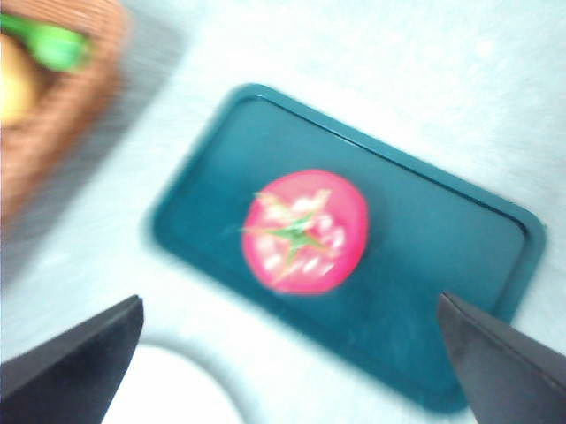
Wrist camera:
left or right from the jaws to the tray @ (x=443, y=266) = Right
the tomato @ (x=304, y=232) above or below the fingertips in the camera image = Above
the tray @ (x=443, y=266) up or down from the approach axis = Down
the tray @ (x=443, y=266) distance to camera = 11.2in
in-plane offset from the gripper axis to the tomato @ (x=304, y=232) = 0.3in right, 1.0in down
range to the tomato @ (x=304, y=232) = 9.2in
